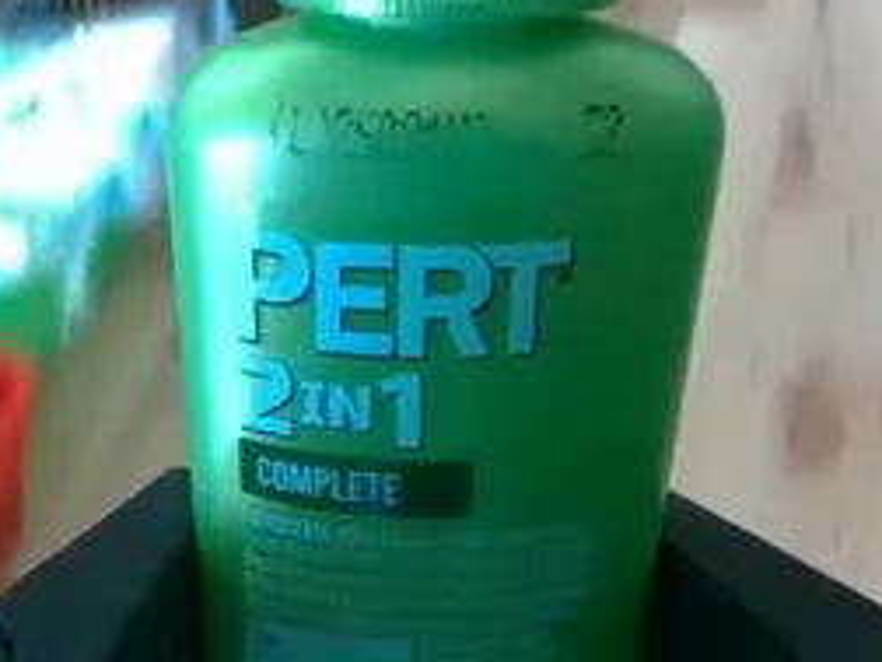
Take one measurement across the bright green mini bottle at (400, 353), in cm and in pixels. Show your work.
Actual size ≈ 3.7 cm
Endpoints: (183, 353), (687, 353)
Size in the image = 687 - 183 = 504 px
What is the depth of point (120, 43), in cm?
34.0
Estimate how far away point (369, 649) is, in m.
0.083
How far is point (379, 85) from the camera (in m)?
0.074
